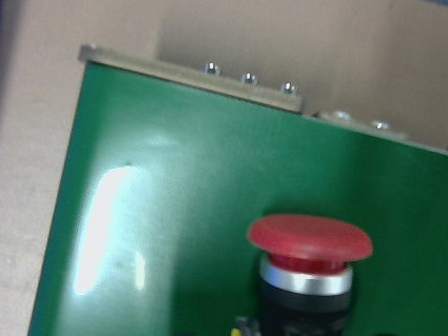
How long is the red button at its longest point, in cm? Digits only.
4.3
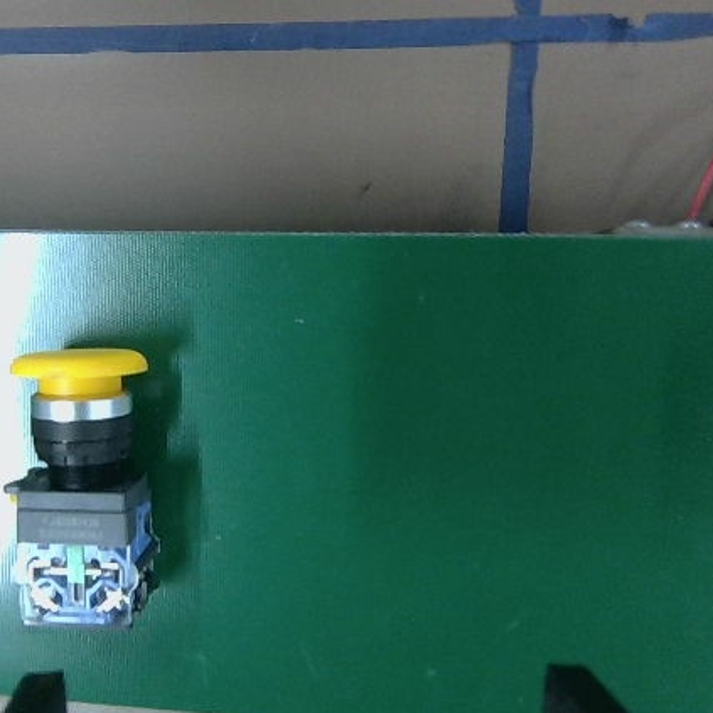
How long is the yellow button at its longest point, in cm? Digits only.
3.7
